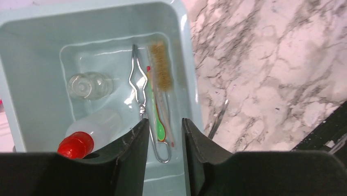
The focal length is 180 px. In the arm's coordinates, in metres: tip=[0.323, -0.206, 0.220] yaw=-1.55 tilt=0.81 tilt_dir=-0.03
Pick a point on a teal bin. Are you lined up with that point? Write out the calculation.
Teal bin: at (36, 49)
Spot straight below the gripper: (164, 103)
Error right in the image ≈ -0.168 m
Error up in the image ≈ 0.081 m
Image right, in the arm's axes = (cos(yaw), sin(yaw)) = (cos(-1.55), sin(-1.55)) = (0.021, -1.000)
Image up, in the arm's axes = (-sin(yaw), cos(yaw)) = (1.000, 0.021)
Move = error right · image right + error up · image up = -0.168 · (0.021, -1.000) + 0.081 · (1.000, 0.021) = (0.077, 0.170) m
Target = tip + move = (0.323, -0.206) + (0.077, 0.170) = (0.400, -0.036) m
Length of the move = √(0.077² + 0.170²) = 0.187 m
Lined up (within 0.02 m)? 0.187 ≥ 0.02, so no
